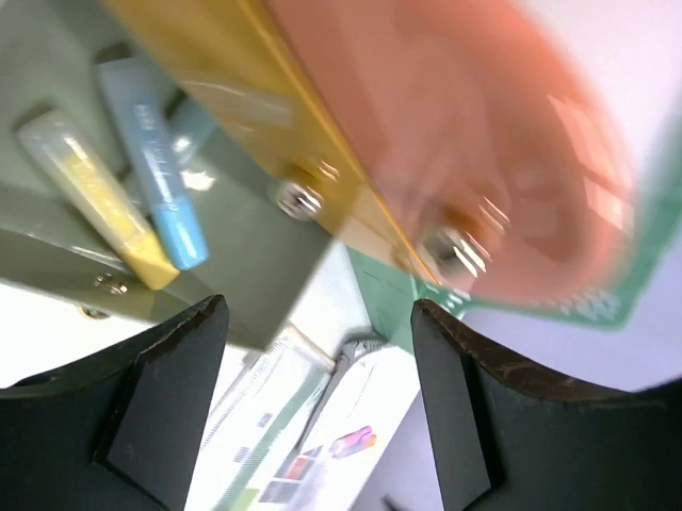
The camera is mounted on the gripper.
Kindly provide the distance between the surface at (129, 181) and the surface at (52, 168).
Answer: about 3.7 cm
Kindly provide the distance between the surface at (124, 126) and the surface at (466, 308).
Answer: about 52.5 cm
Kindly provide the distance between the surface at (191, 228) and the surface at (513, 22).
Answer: about 21.1 cm
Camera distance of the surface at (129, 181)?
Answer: about 22.6 cm
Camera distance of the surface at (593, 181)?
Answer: about 9.9 cm
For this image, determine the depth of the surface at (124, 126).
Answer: about 20.2 cm
